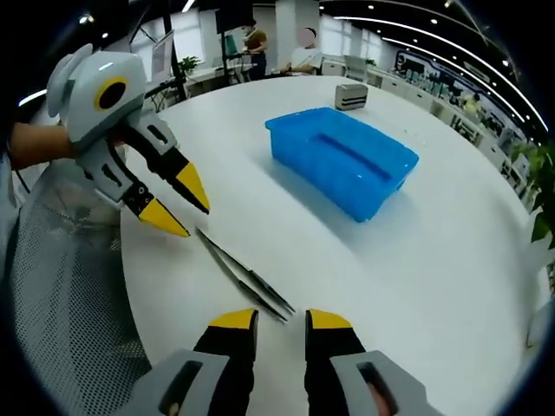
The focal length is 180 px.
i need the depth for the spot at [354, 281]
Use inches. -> 5.5 in from the camera.
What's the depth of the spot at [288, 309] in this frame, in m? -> That's 0.130 m.
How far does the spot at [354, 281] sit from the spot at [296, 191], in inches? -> It comes to 4.5 in.
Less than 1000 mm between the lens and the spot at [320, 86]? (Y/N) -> Y
